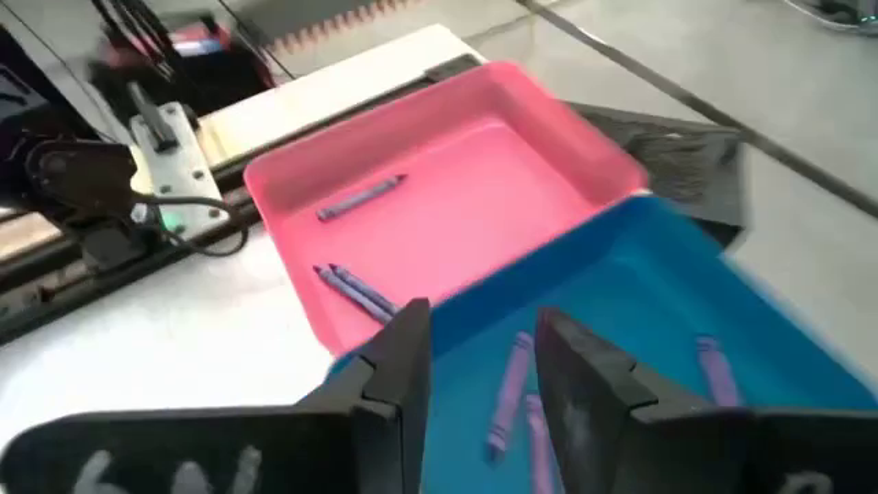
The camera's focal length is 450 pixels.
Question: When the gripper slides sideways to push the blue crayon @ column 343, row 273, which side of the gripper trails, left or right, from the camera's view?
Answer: Right

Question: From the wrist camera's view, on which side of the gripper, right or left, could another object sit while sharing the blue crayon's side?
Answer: Left

